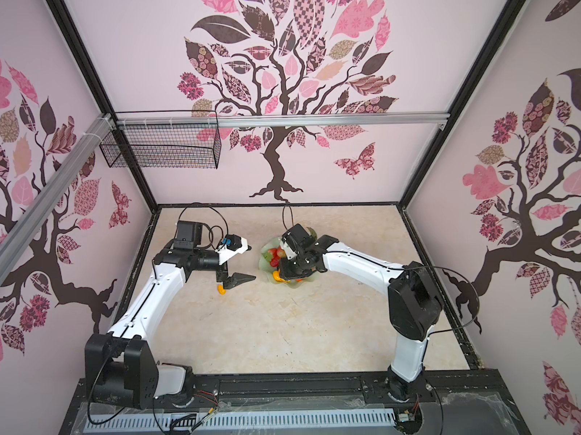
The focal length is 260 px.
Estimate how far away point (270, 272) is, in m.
0.970
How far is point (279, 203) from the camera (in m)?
1.264
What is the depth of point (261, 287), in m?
0.972
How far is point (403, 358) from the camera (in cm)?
60.9
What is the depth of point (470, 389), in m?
0.773
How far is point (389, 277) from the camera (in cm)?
51.5
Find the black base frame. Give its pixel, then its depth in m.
(462, 401), 0.743 m
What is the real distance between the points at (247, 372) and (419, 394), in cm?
49.8
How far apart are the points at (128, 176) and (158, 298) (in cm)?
75.5
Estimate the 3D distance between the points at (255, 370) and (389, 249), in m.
0.695
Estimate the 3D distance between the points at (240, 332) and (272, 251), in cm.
30.7
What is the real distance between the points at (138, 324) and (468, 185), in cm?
104.2
